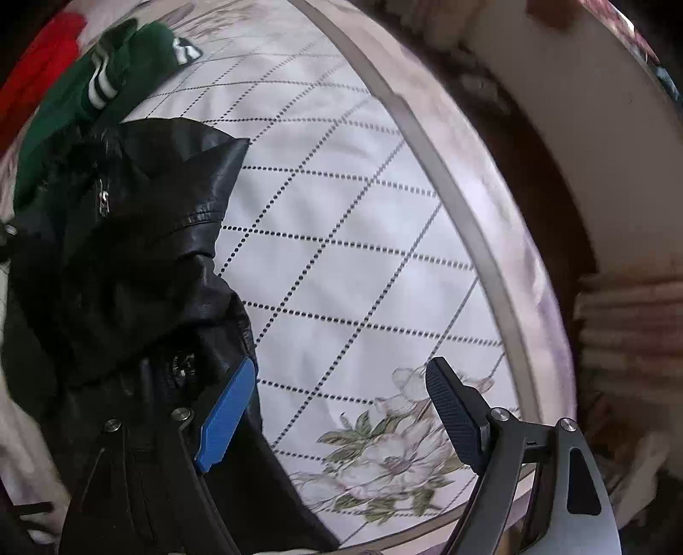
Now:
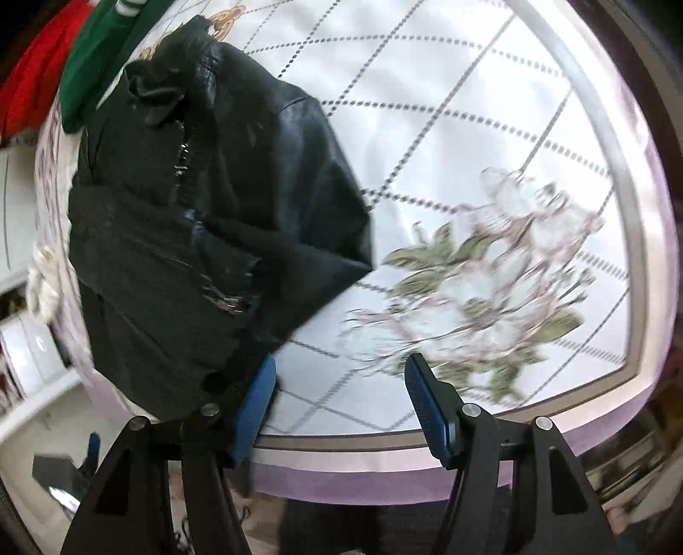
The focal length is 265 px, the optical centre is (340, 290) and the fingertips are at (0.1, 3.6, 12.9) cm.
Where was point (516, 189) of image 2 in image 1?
[420, 379]
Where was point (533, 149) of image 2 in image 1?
[437, 344]
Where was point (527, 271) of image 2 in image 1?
[430, 433]
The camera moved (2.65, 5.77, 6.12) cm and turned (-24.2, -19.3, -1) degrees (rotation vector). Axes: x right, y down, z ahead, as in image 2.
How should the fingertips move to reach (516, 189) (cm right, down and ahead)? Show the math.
Match in image 1: (420, 379)
Lens distortion: too large to triangulate
Estimated depth ≈ 13.7 cm
Right of the camera ≈ 11.7 cm
Down from the camera ≈ -6.7 cm
Offset = (right, down, depth) - fingertips = (11.7, -6.7, 13.7) - (0.1, 3.6, 12.9) = (11.6, -10.3, 0.8) cm
Is that point where the fingertips would close? no
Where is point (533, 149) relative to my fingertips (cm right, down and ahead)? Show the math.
Match in image 1: (437, 344)
Lens distortion: too large to triangulate
Estimated depth ≈ 12.3 cm
Right of the camera ≈ 13.1 cm
Down from the camera ≈ -9.6 cm
Offset = (right, down, depth) - fingertips = (13.1, -9.6, 12.3) - (0.1, 3.6, 12.9) = (13.0, -13.2, -0.6) cm
Is that point where the fingertips would close? no
